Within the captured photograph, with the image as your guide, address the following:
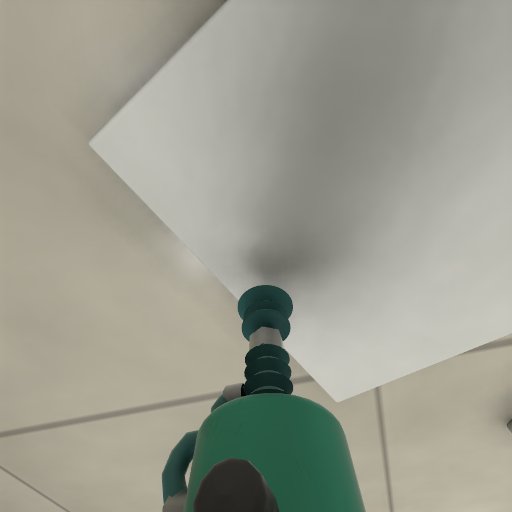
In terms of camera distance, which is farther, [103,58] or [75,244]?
[75,244]

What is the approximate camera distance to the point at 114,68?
0.409 feet

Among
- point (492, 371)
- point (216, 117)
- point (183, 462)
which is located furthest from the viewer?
point (492, 371)

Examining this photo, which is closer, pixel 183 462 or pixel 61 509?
pixel 183 462

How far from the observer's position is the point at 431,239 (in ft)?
0.437

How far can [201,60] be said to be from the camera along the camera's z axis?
0.323 feet

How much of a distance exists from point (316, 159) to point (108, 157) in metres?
0.088

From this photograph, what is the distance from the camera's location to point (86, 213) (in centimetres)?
15.9

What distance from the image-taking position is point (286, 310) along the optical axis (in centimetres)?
11.9

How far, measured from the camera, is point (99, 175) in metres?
0.148

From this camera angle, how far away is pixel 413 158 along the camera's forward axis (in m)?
0.115

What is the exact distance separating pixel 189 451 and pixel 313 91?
0.417 feet

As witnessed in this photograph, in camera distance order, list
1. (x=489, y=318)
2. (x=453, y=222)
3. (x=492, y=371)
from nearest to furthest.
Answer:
1. (x=453, y=222)
2. (x=489, y=318)
3. (x=492, y=371)

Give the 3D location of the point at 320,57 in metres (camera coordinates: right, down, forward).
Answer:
(0.023, -0.072, 0.098)

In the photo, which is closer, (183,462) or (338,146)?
(183,462)

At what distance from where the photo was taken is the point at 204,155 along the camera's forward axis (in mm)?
114

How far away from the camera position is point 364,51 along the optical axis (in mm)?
97

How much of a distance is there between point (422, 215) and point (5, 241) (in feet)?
0.777

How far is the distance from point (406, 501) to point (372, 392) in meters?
0.240

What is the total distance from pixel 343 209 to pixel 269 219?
0.035 m

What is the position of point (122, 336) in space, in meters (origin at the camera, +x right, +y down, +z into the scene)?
(-0.102, 0.061, 0.207)

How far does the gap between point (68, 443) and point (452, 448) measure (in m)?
0.401

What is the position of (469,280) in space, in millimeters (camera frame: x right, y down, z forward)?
(114, 13, 145)
